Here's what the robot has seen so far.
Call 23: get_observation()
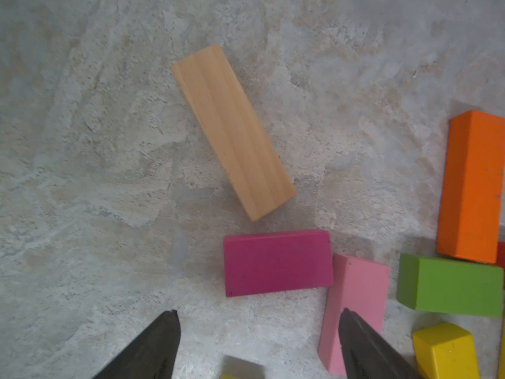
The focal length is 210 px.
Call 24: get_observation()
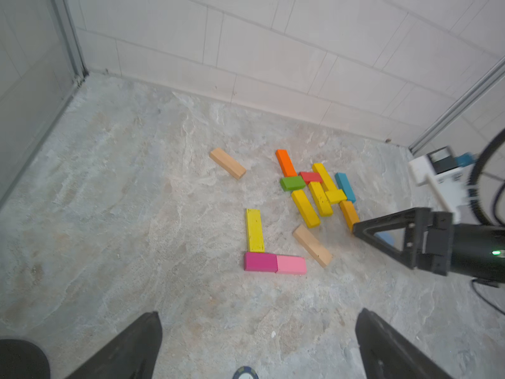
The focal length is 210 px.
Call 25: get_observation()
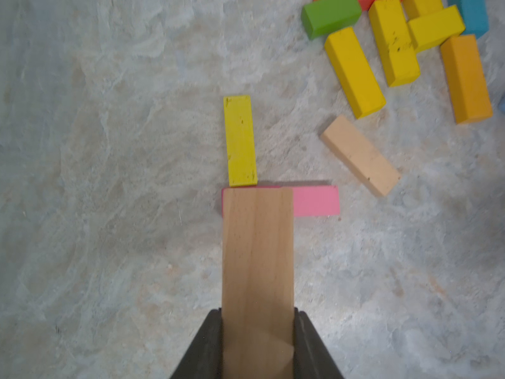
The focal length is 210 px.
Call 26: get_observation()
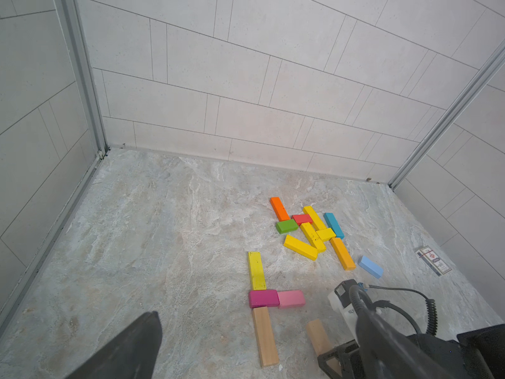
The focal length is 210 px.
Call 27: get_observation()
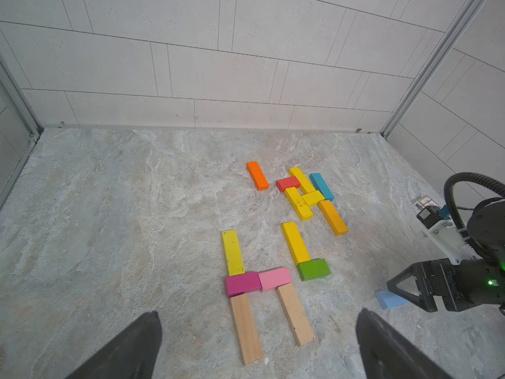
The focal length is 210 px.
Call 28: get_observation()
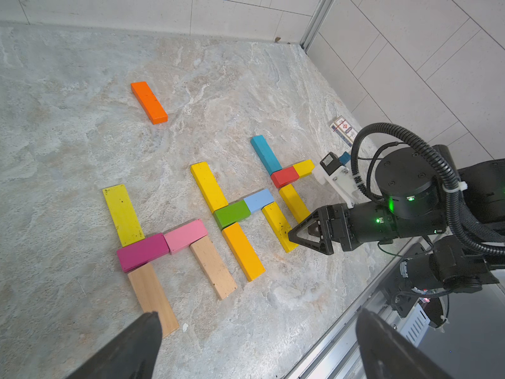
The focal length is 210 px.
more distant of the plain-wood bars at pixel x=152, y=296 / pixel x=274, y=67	pixel x=274, y=67
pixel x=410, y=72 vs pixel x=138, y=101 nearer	pixel x=138, y=101
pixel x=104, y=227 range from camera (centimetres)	29.6
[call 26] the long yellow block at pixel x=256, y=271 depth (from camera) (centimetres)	45.6
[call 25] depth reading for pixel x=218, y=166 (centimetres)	22.5
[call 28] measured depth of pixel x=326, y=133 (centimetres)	59.5
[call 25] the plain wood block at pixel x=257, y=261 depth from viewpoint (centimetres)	8.0
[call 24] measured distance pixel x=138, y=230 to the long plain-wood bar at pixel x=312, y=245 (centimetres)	31.7
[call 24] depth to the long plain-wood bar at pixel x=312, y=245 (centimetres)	41.6
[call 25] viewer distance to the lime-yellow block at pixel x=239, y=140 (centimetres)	22.4
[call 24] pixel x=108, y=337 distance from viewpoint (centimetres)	26.6
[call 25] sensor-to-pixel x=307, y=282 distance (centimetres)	21.1
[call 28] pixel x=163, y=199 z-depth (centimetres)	34.0
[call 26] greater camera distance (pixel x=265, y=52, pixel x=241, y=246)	pixel x=265, y=52
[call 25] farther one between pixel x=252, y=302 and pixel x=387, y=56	pixel x=387, y=56
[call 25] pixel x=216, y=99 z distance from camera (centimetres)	23.4
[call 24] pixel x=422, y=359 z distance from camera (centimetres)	6.1
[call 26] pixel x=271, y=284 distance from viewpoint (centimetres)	44.7
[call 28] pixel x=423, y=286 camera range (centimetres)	37.5
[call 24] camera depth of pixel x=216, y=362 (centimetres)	27.9
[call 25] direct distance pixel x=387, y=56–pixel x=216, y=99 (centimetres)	19.0
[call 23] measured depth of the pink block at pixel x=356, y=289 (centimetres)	11.0
